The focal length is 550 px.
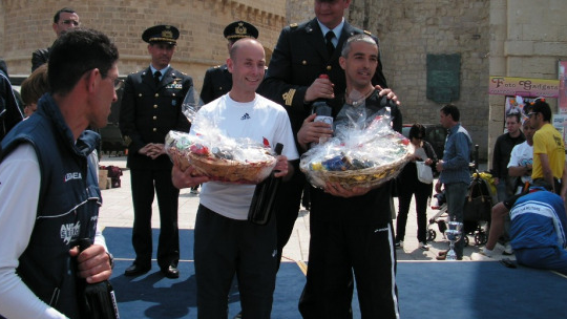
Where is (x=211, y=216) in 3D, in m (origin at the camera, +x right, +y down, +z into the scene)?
(-0.43, 0.34, 3.26)

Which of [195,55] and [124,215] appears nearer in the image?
[124,215]

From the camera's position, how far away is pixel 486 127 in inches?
1013

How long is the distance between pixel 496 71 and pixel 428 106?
1560 cm

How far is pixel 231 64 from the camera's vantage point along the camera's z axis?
11.7 feet

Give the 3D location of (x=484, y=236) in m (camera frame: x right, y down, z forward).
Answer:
(3.05, 1.17, 8.42)

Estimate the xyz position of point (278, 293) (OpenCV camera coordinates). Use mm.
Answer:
(-42, 1173, 4840)

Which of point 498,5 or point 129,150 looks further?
point 498,5

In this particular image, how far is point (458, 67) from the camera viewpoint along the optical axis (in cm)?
2581

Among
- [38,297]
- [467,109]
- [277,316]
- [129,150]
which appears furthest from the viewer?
[467,109]

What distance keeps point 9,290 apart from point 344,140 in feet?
6.68

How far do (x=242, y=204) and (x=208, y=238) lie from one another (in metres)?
0.28

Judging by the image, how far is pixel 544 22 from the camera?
33.1ft

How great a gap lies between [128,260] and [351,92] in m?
3.36

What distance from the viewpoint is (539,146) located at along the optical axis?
23.9 feet

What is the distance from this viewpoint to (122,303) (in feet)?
14.7

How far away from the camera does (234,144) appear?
302 centimetres

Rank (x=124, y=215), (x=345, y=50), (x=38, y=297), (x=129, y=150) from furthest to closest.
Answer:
(x=124, y=215)
(x=129, y=150)
(x=345, y=50)
(x=38, y=297)

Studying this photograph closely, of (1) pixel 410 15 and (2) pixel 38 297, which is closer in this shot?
(2) pixel 38 297

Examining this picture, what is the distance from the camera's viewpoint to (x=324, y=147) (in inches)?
124

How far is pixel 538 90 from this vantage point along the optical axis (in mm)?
9923

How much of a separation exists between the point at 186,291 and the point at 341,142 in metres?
2.39

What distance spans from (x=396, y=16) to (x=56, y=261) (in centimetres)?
2626
